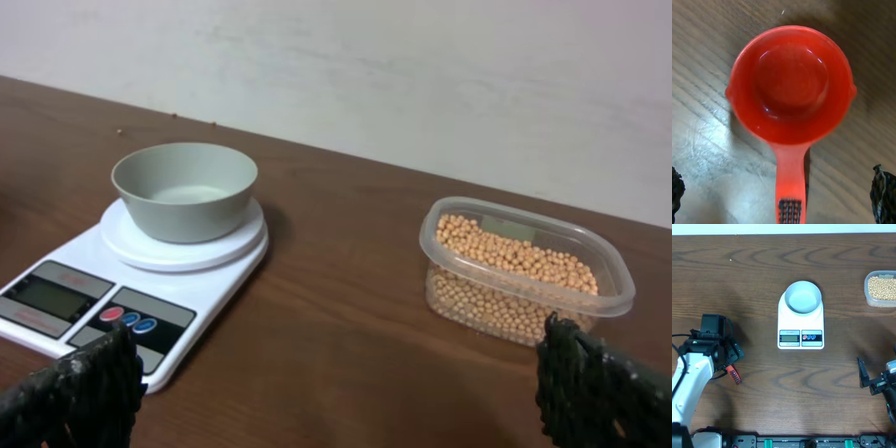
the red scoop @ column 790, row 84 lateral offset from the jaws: 0.8 centimeters to the right
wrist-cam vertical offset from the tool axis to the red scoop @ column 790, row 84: 3.1 centimeters up
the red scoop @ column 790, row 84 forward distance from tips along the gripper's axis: 5.5 centimeters
